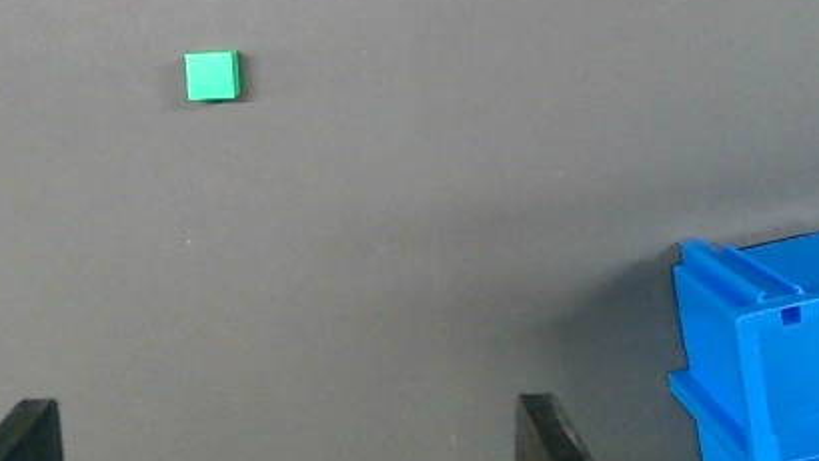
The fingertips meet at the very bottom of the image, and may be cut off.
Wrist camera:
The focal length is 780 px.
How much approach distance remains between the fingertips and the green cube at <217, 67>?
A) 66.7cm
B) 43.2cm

B) 43.2cm

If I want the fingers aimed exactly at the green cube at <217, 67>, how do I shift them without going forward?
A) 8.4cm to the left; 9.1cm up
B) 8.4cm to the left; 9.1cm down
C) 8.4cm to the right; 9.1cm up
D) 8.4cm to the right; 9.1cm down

A) 8.4cm to the left; 9.1cm up

